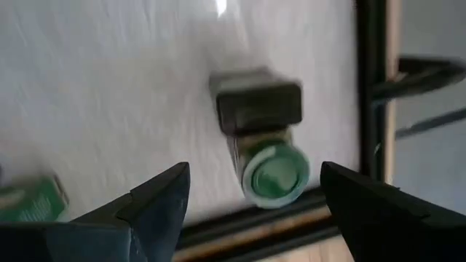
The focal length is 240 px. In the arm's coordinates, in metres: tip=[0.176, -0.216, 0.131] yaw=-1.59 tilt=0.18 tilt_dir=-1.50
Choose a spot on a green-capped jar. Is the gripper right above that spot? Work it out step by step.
Green-capped jar: pixel (273, 172)
Where the gripper would land: (238, 134)
Error right in the image: about 0.018 m
Error up in the image: about -0.018 m
Image right, in the arm's axes = (cos(yaw), sin(yaw)) = (cos(-1.59), sin(-1.59)) = (-0.019, -1.000)
Image up, in the arm's axes = (-sin(yaw), cos(yaw)) = (1.000, -0.019)
Move = error right * image right + error up * image up = 0.018 * (-0.019, -1.000) + (-0.018) * (1.000, -0.019) = (-0.018, -0.018) m
Target = tip + move = (0.176, -0.216) + (-0.018, -0.018) = (0.158, -0.234) m
Distance to move = sqrt((-0.018)^2 + (-0.018)^2) = 0.025 m
Lined up (within 0.02 m)? 0.025 >= 0.02, so no
